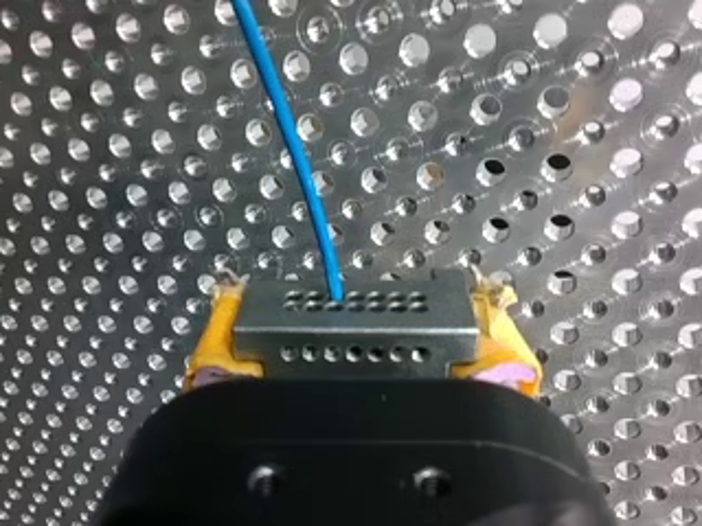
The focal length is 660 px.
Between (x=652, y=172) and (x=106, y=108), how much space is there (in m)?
0.192

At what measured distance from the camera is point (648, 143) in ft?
0.634

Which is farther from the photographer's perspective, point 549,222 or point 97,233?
point 97,233

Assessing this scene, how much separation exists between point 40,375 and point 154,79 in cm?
18.0

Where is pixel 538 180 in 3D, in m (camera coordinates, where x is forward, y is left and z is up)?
(0.209, -0.059, 0.026)

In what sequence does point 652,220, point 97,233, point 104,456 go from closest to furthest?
1. point 652,220
2. point 97,233
3. point 104,456

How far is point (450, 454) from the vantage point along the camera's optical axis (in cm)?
7.2

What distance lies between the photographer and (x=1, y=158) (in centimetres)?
27.9

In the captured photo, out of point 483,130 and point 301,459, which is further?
point 483,130

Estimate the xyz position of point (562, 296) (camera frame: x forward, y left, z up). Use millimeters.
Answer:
(223, -72, -12)

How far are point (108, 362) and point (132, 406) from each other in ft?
0.085

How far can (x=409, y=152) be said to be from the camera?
8.60 inches

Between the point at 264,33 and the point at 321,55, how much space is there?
21mm

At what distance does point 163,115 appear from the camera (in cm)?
24.2

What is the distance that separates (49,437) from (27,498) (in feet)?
0.205

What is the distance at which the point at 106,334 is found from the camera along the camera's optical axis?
0.306m

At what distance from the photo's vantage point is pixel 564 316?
22.7 centimetres

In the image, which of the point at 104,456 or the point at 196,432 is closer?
the point at 196,432

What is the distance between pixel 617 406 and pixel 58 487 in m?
0.309

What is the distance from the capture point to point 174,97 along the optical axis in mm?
237

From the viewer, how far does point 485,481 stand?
69 millimetres

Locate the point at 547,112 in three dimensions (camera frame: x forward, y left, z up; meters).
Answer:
(0.199, -0.059, 0.045)

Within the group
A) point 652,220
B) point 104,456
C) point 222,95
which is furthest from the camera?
point 104,456
